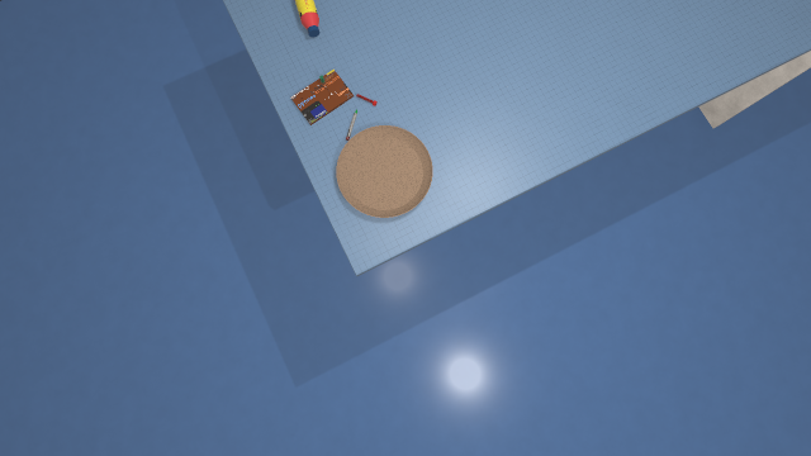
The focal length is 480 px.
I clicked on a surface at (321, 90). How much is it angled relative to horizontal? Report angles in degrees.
around 6°

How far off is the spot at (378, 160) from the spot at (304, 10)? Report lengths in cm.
around 43 cm

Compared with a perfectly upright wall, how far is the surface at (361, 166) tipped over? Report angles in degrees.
around 90°

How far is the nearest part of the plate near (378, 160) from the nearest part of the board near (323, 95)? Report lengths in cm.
around 10 cm

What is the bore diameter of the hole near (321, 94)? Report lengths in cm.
around 4 cm

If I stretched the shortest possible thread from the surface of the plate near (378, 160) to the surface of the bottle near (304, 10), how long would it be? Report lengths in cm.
around 29 cm

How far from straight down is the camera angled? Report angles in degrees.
around 11°

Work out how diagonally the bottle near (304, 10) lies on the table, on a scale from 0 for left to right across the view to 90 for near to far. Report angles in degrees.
around 73°

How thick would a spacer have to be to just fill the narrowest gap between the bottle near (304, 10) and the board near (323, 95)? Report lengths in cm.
around 10 cm

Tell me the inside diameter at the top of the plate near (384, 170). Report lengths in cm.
around 23 cm

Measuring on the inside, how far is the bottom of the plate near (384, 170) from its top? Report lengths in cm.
around 2 cm

